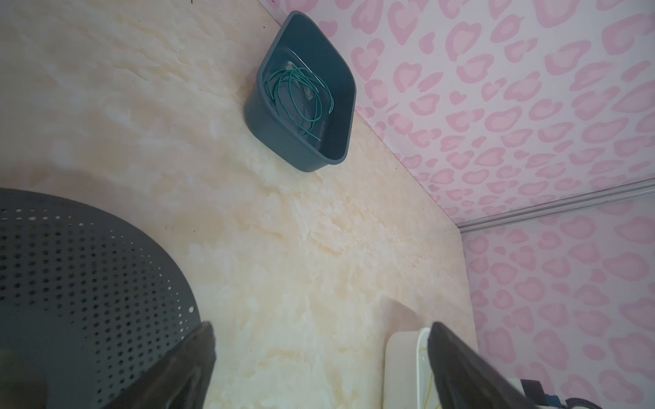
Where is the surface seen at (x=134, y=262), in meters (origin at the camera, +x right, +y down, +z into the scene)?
(-0.121, 0.036, 0.151)

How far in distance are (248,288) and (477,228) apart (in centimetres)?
92.2

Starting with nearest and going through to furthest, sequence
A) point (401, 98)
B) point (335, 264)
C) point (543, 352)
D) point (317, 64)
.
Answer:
point (335, 264)
point (317, 64)
point (401, 98)
point (543, 352)

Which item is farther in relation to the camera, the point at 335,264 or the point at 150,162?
the point at 335,264

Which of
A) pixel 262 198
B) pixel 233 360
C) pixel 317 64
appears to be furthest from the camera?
pixel 317 64

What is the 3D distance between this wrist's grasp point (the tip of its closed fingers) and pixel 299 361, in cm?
22.9

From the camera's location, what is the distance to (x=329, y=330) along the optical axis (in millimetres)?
326

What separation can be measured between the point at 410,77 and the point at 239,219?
1.567 feet

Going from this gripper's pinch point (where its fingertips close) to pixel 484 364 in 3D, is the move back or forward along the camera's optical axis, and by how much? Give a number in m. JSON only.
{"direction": "back", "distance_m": 0.025}

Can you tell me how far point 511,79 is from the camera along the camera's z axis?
489 millimetres

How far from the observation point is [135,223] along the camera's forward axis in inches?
8.25

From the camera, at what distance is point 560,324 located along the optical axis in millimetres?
636

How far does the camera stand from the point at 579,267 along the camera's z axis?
2.158 feet

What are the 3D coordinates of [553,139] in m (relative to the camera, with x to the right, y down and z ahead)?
(0.593, -0.153, 0.579)

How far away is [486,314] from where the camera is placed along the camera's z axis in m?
0.763

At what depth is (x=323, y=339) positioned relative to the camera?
0.314 metres

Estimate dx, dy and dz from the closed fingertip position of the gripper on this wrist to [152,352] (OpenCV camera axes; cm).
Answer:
(-10.4, 3.7, 5.1)

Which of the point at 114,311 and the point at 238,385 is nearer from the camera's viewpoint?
the point at 114,311

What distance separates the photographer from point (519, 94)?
50.9 cm

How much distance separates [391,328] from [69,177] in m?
0.477

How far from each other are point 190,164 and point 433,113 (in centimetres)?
56.2

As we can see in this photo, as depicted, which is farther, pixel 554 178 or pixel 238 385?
pixel 554 178

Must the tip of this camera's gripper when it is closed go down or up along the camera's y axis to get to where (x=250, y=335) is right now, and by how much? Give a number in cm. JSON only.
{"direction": "down", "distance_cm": 8.3}

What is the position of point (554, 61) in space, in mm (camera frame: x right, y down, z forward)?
(464, -264, 452)

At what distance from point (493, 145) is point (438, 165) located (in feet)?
0.461

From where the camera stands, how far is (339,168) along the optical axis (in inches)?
17.59

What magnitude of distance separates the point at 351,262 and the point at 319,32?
384 mm
